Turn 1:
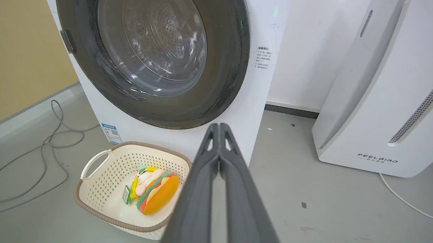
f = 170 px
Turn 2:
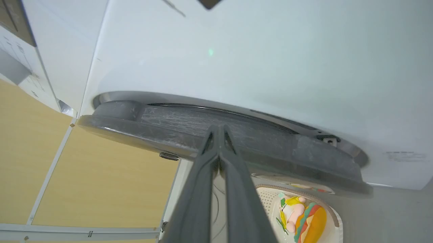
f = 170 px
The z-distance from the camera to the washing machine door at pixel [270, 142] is 14.3 centimetres.
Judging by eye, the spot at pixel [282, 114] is 12.8 centimetres from the camera.
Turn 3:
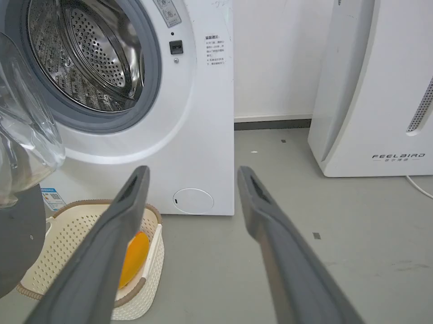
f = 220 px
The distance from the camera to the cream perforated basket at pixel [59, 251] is 51.9 centimetres.
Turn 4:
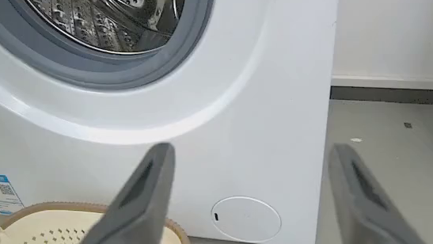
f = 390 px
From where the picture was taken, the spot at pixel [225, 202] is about 60.3 centimetres away.
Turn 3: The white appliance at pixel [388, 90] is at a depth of 56.0 centimetres.
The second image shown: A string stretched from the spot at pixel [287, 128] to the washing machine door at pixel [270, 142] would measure 2.0 centimetres.
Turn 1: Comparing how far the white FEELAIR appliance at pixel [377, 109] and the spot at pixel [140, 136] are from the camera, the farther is the spot at pixel [140, 136].
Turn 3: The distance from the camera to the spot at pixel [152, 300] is 47.4 centimetres.
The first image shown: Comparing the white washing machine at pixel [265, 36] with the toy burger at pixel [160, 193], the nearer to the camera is the white washing machine.
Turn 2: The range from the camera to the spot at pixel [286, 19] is 6.3 centimetres.
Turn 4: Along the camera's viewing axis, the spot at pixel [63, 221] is 61.1 centimetres out.
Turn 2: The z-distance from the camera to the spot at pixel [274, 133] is 14.4 centimetres.
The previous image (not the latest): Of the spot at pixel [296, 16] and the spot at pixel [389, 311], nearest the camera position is the spot at pixel [389, 311].
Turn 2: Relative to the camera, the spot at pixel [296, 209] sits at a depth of 54.9 centimetres.
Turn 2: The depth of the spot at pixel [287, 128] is 14.4 centimetres.
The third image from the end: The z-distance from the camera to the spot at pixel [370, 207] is 47.8 centimetres.
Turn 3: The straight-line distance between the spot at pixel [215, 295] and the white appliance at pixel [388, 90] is 62.7 centimetres.
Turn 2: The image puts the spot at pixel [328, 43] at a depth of 6.8 centimetres.
